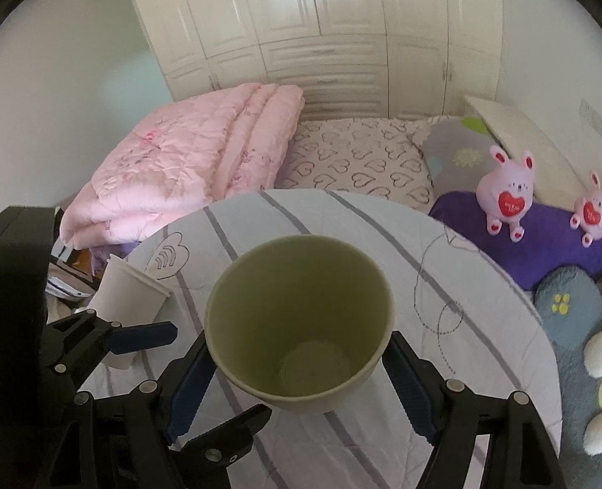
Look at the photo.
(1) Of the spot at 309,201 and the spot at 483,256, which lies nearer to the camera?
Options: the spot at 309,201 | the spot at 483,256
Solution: the spot at 483,256
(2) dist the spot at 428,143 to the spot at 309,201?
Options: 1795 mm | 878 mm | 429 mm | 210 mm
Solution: 878 mm
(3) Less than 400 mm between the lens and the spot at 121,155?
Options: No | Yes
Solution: No
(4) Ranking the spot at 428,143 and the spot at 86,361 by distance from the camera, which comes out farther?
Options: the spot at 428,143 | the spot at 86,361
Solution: the spot at 428,143
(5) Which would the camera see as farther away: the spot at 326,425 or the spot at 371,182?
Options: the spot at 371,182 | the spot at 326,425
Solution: the spot at 371,182
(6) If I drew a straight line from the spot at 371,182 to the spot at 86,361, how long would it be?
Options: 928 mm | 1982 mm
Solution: 928 mm
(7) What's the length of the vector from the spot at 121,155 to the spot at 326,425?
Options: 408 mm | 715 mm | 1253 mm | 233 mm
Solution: 1253 mm
